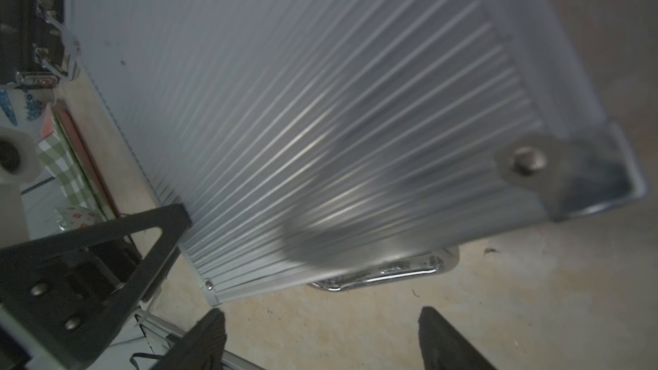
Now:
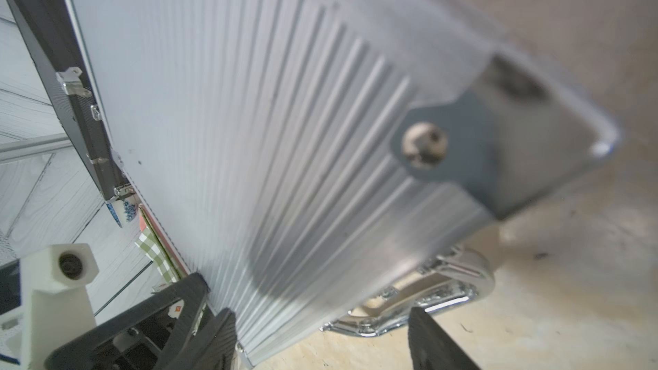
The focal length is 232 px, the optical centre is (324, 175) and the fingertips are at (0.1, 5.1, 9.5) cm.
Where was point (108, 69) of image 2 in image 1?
out of view
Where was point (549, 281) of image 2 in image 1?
[489, 269]
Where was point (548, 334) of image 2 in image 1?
[474, 303]
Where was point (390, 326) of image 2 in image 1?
[349, 285]
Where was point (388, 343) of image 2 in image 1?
[343, 299]
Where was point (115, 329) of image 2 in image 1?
[66, 245]
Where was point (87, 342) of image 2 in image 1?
[32, 252]
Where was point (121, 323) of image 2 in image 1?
[74, 241]
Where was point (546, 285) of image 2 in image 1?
[486, 271]
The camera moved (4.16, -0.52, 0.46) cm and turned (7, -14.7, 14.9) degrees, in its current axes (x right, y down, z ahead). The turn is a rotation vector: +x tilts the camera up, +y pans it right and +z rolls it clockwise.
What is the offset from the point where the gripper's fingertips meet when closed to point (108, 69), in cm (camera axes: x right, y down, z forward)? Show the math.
In image 1: out of view, so can't triangulate
Depth by eye ≈ 11.7 cm
Right of the camera ≈ -10.9 cm
Down from the camera ≈ -5.0 cm
Offset = (right, down, depth) - fingertips = (-10.9, -5.0, 11.7) - (0.1, 5.1, 9.5) = (-11.0, -10.1, 2.2) cm
Between the fingers? no
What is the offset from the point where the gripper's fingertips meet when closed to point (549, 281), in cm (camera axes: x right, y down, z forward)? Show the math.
In image 1: (489, 269)
Lens distortion: small
Corrected for the turn = (489, 269) rotated by (-7, 14.7, -14.9) degrees = (650, 265)
Disparity in x = 650 - 549 = 101 px
Pixels from centre = 650 - 324 = 326 px
Depth = (focal length * move right - pixels from centre * move ahead) / disparity = (232 * 4.16 - 326 * 0.46) / 101 = (965.12 - 149.96) / 101 = 815.16 / 101 = 8.1 cm
Right of the camera ≈ 7.9 cm
Down from the camera ≈ 3.4 cm
Offset = (right, down, depth) - fingertips = (7.9, 3.4, 8.1) - (0.1, 5.1, 9.5) = (7.8, -1.7, -1.4) cm
Between the fingers? no
